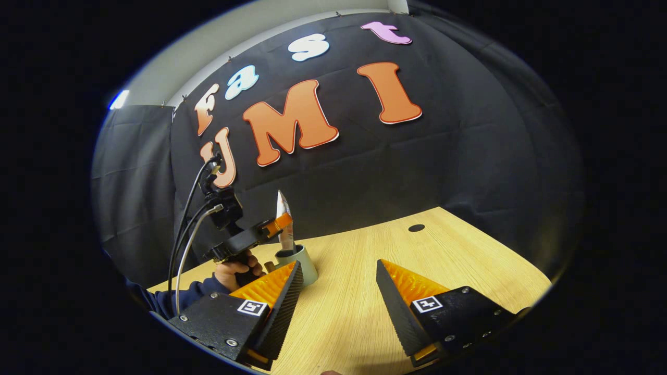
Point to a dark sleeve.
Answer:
[197, 291]

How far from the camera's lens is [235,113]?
0.65 metres

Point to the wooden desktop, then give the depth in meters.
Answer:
(417, 260), 0.325 meters

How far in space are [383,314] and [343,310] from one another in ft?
0.25

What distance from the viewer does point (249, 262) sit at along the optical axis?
252 mm

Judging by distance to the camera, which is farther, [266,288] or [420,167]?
[420,167]

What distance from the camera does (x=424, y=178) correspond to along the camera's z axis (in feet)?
1.85

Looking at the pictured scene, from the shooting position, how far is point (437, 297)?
65 mm

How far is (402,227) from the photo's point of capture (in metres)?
0.54

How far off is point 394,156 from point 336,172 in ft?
0.73

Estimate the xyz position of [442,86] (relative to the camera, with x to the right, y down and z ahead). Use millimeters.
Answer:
(429, -481, 427)

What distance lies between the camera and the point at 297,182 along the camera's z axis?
2.215ft

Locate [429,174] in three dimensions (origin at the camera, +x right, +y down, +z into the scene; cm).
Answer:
(35.3, -7.8, 55.7)

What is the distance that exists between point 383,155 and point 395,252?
0.37 meters

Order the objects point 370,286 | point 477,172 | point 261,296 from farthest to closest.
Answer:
point 477,172 → point 370,286 → point 261,296

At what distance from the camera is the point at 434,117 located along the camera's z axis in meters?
0.48

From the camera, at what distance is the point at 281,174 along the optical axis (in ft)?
2.23

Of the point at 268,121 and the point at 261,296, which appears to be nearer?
the point at 261,296

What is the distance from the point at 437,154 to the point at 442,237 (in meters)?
0.35

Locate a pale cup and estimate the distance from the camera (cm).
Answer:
(307,265), 35.5 cm
